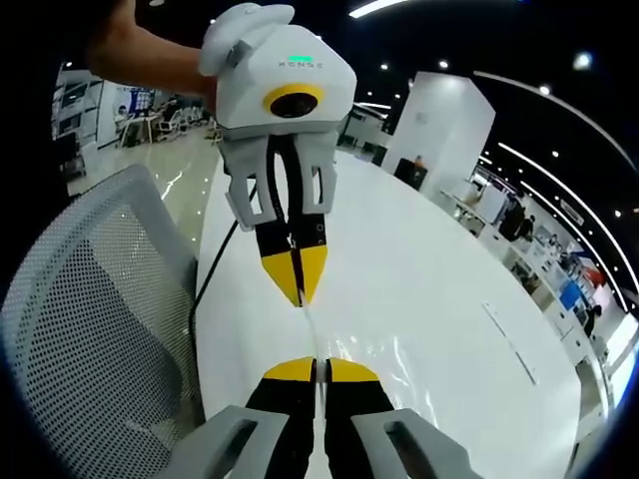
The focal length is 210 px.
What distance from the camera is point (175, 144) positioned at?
310.6 cm

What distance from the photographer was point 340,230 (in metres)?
0.472

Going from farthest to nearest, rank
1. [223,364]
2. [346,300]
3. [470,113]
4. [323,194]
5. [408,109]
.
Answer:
[408,109] → [470,113] → [346,300] → [223,364] → [323,194]

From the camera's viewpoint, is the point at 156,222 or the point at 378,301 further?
the point at 378,301

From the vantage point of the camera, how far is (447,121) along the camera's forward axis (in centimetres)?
171.0

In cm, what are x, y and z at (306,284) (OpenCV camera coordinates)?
(-1.0, 2.2, 15.2)

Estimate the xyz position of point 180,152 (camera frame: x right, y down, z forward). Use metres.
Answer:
(-2.601, -1.915, 2.928)

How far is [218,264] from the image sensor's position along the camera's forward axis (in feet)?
0.920

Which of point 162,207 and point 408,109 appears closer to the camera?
point 162,207

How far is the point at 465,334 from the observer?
0.310 meters

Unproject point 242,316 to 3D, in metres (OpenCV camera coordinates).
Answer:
(-0.092, 0.074, 0.230)

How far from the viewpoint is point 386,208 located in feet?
2.393

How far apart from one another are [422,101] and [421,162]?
33.70 inches

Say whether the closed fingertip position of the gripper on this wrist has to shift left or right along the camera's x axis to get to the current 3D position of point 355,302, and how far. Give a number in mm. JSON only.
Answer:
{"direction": "right", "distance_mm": 43}

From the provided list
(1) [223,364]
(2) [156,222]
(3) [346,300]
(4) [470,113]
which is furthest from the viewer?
(4) [470,113]

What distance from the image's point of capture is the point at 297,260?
14.7 cm

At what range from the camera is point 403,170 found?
6.976 feet

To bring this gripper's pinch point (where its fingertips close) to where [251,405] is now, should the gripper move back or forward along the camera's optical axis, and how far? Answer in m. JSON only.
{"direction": "back", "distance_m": 0.070}

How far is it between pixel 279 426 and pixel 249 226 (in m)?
0.120

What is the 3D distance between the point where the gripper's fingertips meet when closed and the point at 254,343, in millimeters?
123

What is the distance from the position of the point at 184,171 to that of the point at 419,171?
306.5cm

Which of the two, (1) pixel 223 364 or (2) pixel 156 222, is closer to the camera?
(1) pixel 223 364

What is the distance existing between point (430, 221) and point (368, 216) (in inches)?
15.98

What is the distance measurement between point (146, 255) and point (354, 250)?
14.25 inches

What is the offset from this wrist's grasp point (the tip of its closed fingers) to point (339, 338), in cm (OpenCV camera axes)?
(1.4, 5.0, 11.9)

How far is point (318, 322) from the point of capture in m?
0.257

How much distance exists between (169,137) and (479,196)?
5.886 meters
